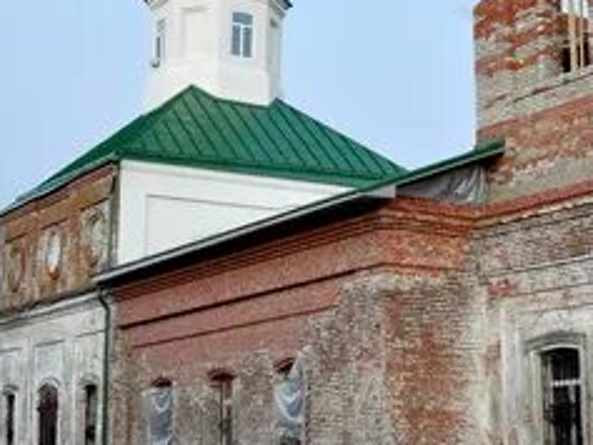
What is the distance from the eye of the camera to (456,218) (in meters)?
15.6

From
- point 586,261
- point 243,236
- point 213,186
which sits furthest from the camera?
point 213,186

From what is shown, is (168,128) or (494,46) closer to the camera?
(494,46)

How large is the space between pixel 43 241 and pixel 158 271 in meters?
5.67

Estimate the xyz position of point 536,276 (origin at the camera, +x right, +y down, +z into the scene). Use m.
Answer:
(2.76, 0.62, 14.95)

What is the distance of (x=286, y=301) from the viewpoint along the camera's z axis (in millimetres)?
17005

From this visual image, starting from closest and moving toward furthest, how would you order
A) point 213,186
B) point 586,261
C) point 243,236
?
1. point 586,261
2. point 243,236
3. point 213,186

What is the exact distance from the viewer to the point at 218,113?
25.3m

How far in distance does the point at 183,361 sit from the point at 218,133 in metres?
6.16

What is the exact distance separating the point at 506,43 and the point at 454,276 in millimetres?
2924

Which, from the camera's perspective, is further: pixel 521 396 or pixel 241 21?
pixel 241 21

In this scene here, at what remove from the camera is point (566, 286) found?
1448cm

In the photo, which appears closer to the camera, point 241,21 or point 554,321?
point 554,321

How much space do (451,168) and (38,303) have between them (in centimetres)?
1109

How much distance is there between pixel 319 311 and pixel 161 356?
15.4ft

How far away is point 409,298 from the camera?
601 inches

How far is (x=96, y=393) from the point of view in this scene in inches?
877

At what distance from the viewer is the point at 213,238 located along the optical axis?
17786 mm

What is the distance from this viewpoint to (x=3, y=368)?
25.9 m

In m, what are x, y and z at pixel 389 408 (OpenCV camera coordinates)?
(1.05, 2.12, 14.87)

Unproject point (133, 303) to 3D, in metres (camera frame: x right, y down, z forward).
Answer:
(-2.59, 1.30, 21.02)

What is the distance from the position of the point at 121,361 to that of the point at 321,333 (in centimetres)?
611

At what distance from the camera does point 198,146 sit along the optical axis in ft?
77.5
